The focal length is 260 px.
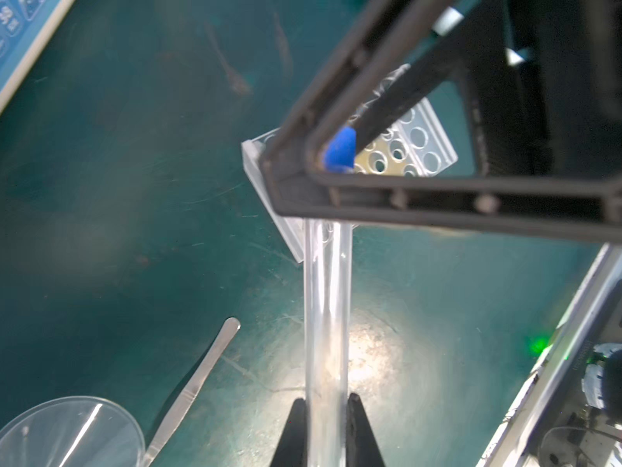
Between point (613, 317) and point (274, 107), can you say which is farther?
point (613, 317)

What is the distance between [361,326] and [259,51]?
0.208 meters

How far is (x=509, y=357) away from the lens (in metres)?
0.216

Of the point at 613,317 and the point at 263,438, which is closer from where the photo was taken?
the point at 263,438

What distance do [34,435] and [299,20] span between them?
308mm

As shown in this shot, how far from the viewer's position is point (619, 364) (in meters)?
0.209

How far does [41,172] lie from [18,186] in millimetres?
14

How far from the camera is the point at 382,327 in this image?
19.7 cm

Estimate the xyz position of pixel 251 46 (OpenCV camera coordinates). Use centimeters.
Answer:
(-4.4, -12.9, 20.7)

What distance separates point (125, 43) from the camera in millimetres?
188

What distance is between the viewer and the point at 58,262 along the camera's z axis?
0.162 meters

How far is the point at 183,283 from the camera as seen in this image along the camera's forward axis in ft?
0.570

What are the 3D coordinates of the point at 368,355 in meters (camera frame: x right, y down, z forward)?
(0.044, 0.087, 0.191)

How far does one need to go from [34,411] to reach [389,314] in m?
0.226

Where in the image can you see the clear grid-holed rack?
(411, 141)

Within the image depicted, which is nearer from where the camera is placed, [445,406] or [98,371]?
[98,371]

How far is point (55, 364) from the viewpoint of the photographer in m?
0.154

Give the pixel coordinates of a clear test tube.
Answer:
(326, 316)

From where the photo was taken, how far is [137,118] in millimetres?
183
